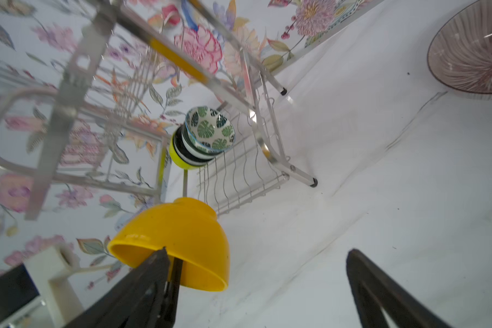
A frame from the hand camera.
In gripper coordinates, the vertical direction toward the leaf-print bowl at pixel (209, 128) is down.
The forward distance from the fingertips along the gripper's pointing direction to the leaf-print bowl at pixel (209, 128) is 40 centimetres.
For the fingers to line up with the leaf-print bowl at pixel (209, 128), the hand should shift 11 centimetres to the left.
